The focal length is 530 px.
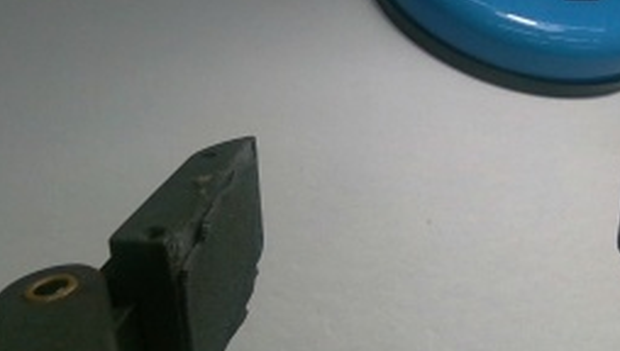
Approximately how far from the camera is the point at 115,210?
15.7 cm

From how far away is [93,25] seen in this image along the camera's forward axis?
198 mm

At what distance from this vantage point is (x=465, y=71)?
19.5cm

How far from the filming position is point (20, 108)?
0.579 ft

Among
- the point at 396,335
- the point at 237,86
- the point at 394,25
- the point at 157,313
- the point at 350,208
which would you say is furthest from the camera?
the point at 394,25

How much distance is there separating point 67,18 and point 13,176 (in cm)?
6.8

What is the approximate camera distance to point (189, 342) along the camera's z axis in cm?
7.1

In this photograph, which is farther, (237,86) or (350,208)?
(237,86)

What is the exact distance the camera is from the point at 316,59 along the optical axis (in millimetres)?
196

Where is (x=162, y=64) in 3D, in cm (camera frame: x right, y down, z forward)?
(-5.0, -3.8, 19.0)

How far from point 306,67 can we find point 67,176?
84mm

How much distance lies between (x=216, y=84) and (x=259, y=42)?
0.026 metres

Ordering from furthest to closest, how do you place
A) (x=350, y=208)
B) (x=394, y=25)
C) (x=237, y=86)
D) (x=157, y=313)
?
1. (x=394, y=25)
2. (x=237, y=86)
3. (x=350, y=208)
4. (x=157, y=313)

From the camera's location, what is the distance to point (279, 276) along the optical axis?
0.485ft

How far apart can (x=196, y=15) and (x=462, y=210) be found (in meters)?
0.122

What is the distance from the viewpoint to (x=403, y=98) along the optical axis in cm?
18.7

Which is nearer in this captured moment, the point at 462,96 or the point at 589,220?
the point at 589,220

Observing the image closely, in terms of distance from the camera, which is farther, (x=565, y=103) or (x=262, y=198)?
(x=565, y=103)

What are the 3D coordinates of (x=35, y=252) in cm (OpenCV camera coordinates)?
(-7.1, 2.0, 15.0)

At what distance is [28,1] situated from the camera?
204 mm

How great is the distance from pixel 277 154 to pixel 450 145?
58mm

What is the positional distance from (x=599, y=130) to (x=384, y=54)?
8.5cm

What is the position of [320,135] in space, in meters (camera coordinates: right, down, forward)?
(0.004, -0.013, 0.176)
